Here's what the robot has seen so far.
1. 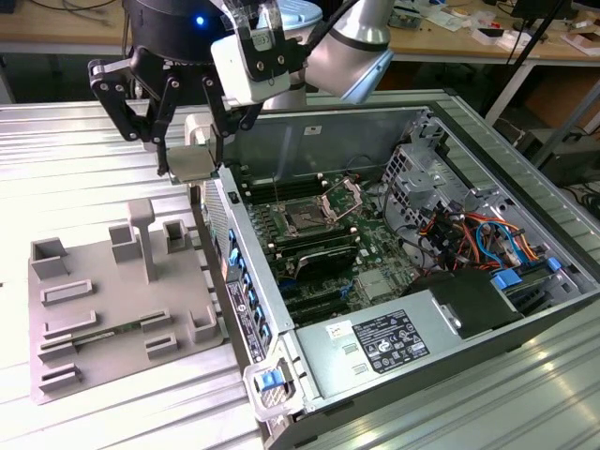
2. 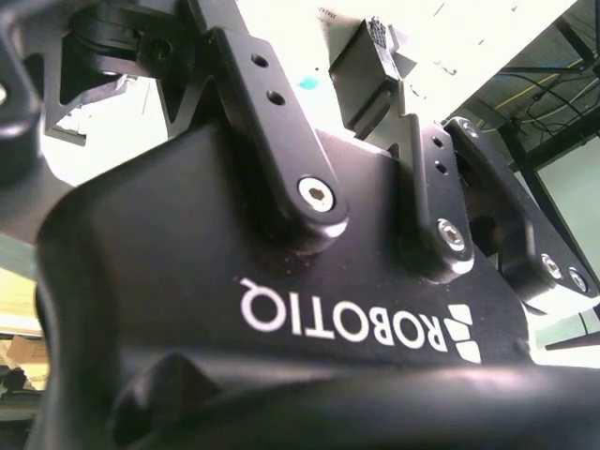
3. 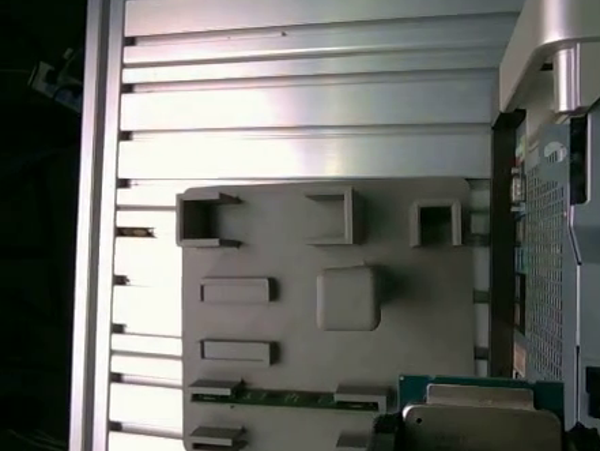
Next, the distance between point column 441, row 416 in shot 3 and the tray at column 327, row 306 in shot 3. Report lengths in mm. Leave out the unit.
126
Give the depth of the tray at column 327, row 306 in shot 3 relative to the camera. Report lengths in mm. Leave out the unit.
251
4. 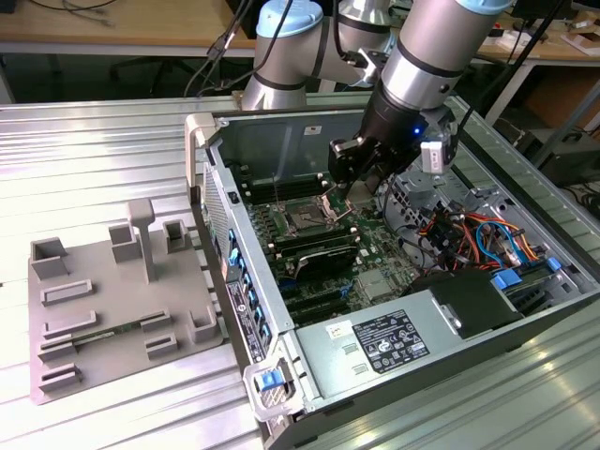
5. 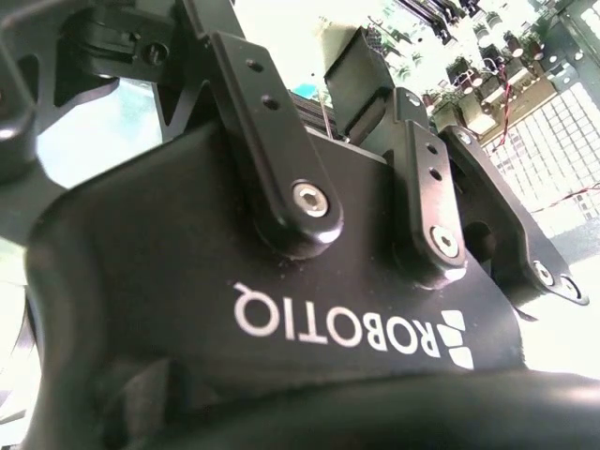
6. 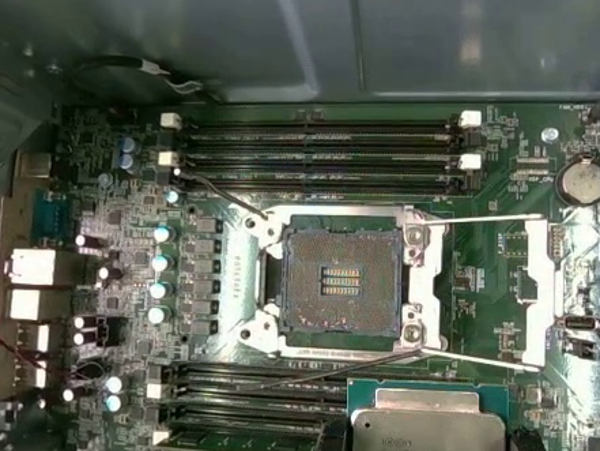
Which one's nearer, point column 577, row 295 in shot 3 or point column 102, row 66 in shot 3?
point column 577, row 295 in shot 3
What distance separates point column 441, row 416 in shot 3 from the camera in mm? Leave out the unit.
127
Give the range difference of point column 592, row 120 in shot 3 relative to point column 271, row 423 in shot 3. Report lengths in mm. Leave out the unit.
-157
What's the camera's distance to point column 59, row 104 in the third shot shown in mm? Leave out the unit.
1393
